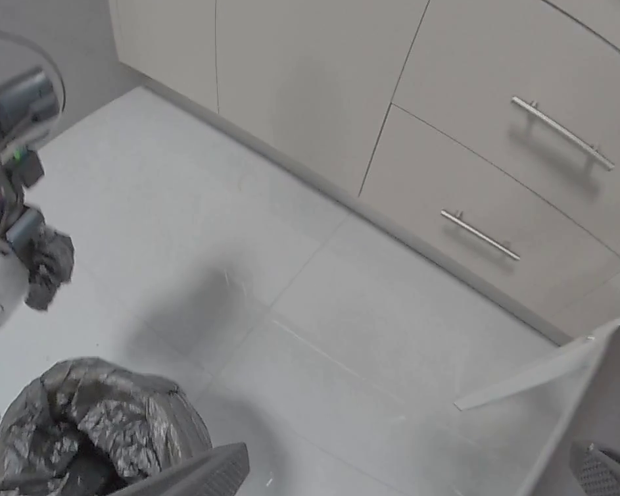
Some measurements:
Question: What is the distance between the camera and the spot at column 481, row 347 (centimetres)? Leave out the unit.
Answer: 63.4

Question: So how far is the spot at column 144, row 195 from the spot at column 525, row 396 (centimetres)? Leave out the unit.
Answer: 94.8

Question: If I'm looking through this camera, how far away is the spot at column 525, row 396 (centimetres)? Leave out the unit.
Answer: 58.0

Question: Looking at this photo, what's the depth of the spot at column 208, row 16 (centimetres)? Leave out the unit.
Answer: 58.6

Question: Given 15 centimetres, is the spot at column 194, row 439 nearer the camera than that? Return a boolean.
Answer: False

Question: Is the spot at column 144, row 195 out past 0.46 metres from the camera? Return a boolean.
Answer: True

